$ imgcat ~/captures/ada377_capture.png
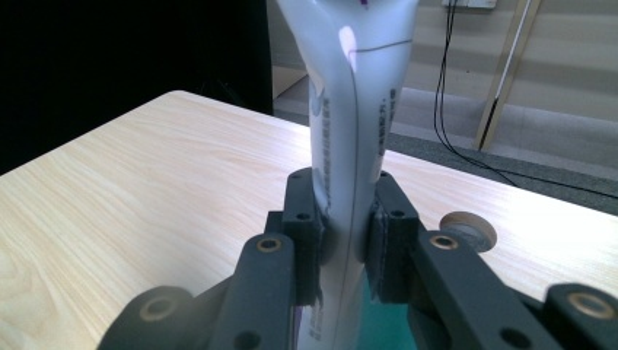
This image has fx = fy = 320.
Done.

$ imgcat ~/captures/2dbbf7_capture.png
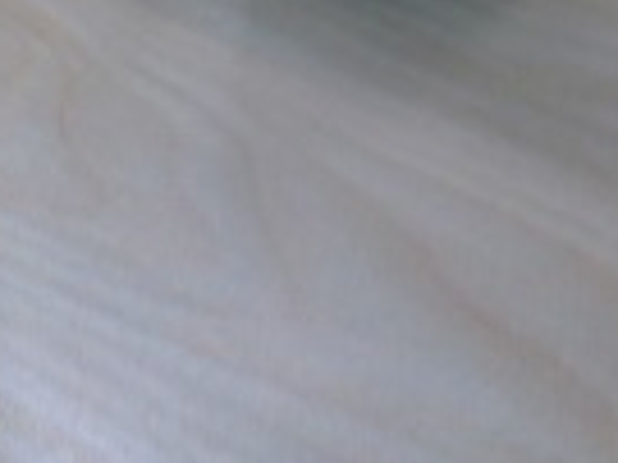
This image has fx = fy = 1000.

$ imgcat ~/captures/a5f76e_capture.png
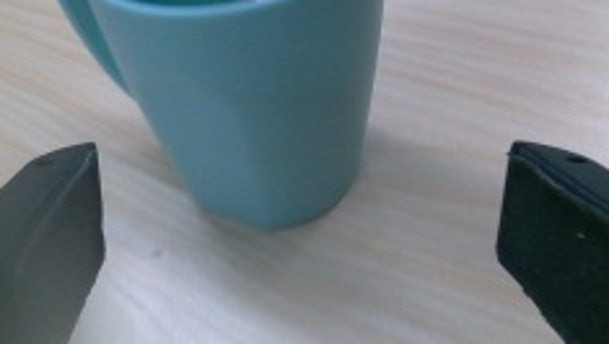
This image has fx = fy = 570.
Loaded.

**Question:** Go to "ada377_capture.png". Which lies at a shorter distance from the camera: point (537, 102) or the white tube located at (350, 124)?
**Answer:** the white tube located at (350, 124)

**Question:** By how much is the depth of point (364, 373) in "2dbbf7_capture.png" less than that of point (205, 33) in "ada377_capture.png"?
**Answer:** 109.0 cm

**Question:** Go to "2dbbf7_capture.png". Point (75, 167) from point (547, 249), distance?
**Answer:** approximately 7.7 cm

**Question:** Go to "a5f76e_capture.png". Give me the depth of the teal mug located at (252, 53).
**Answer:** approximately 13.4 cm

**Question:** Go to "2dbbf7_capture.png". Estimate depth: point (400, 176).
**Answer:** approximately 16.1 cm

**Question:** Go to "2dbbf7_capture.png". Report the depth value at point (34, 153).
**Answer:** approximately 16.9 cm

